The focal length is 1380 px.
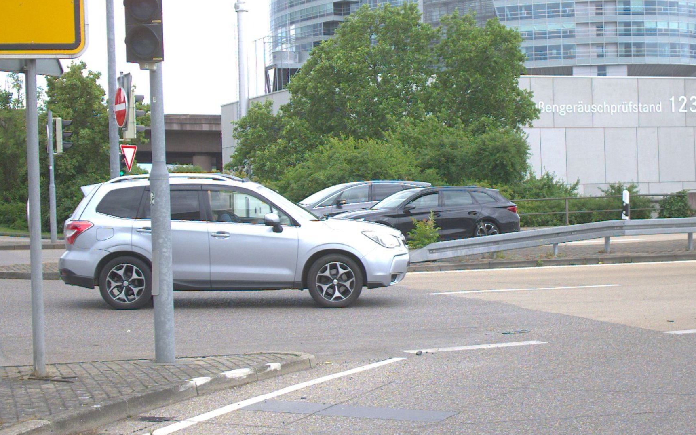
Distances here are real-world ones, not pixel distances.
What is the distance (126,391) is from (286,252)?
7930 millimetres

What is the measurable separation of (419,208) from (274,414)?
2204 cm

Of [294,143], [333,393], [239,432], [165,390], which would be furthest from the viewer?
[294,143]

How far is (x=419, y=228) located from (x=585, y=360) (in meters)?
18.7

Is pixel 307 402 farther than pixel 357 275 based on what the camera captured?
No

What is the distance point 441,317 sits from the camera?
1631cm

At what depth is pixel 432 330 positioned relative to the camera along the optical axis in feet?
49.5

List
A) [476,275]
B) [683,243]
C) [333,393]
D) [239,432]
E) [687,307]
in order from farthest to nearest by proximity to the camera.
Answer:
[683,243] → [476,275] → [687,307] → [333,393] → [239,432]

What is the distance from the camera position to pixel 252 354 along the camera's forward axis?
43.1ft

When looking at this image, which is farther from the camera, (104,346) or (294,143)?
(294,143)

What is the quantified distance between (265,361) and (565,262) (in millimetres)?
14619

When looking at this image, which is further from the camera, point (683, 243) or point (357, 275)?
point (683, 243)

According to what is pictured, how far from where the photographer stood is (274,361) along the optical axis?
11.7m

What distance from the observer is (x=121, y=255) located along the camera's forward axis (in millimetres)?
17488

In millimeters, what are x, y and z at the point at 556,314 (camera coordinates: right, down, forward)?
(2503, 1155, 16631)

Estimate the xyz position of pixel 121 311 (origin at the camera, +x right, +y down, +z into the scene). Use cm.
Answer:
(-288, 118, 1759)

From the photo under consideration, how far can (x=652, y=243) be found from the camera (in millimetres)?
31395

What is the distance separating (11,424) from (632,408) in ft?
13.5

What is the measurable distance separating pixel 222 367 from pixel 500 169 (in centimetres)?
4271

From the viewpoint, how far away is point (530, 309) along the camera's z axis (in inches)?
681

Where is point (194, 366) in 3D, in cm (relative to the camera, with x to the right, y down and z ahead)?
(-124, 120, 1115)

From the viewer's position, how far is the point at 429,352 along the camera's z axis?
1307 centimetres

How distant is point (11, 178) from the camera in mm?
64061
